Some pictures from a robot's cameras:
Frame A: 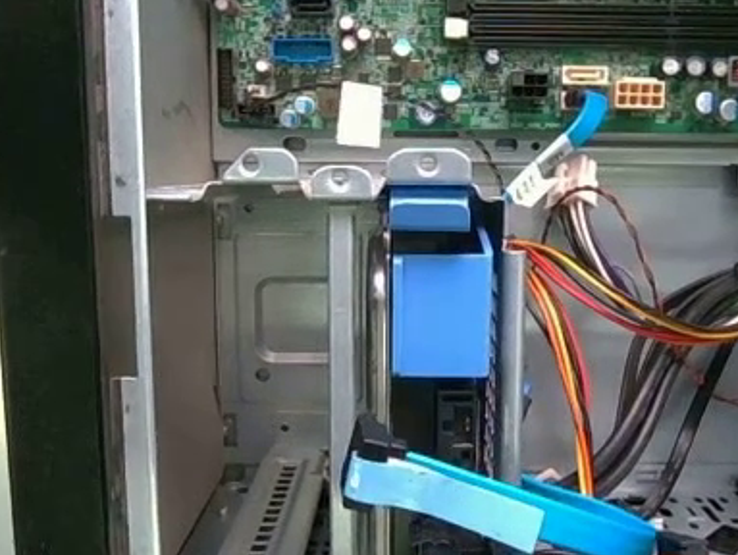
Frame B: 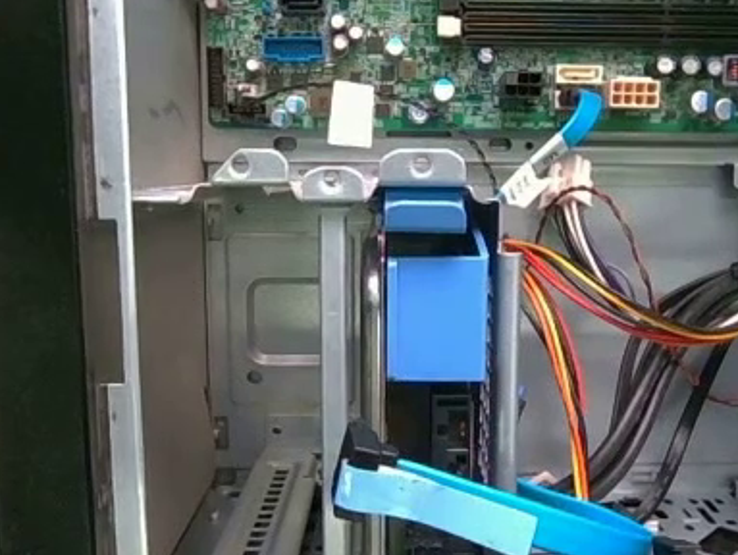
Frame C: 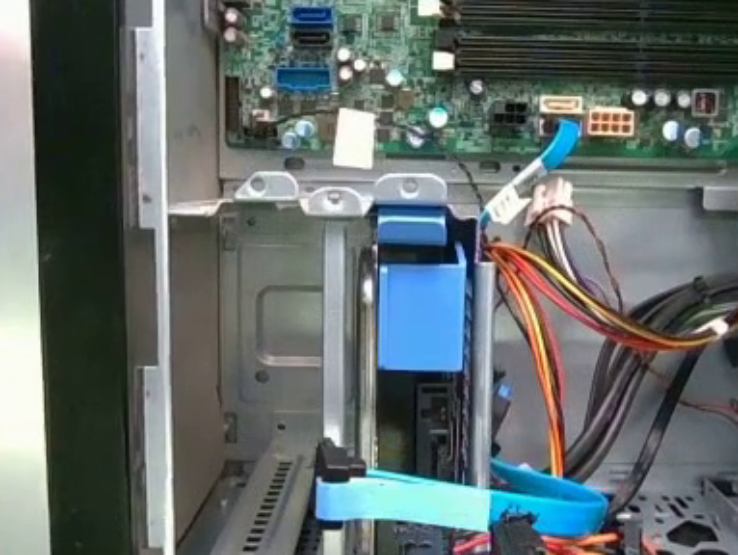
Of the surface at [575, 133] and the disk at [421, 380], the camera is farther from the surface at [575, 133].
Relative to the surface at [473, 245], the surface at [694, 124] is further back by 12.3 centimetres.
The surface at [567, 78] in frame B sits 28.9 centimetres from the camera.
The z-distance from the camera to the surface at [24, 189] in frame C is 35.7 centimetres.
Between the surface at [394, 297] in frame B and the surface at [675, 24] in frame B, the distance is 19.6 centimetres.
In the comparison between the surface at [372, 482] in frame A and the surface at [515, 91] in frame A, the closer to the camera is the surface at [372, 482] in frame A.
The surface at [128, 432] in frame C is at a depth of 18.0 centimetres.
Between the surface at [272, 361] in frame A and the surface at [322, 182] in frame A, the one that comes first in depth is the surface at [322, 182] in frame A.
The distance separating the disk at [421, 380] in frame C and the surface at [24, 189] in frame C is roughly 24.4 centimetres.
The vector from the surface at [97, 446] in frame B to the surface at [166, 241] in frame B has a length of 12.1 centimetres.
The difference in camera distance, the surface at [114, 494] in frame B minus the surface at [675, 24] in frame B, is -12.7 centimetres.
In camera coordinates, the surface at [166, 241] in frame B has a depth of 26.3 centimetres.
